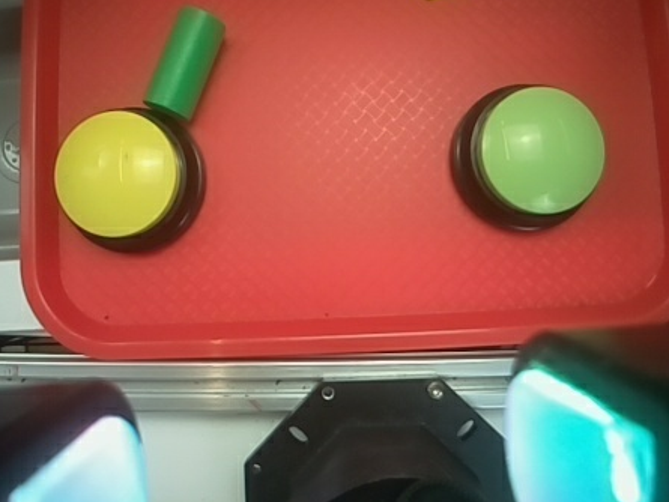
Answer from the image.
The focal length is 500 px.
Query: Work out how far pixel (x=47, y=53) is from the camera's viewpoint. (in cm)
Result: Close to 30.7 cm.
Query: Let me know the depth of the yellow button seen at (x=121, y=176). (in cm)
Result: Estimated at 27.8 cm.
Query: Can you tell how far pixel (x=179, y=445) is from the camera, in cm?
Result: Maybe 31.4 cm.
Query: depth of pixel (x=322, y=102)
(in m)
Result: Estimated at 0.315 m.
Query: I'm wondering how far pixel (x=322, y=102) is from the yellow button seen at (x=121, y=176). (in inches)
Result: Close to 5.1 in.
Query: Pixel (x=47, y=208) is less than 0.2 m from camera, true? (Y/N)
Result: N.
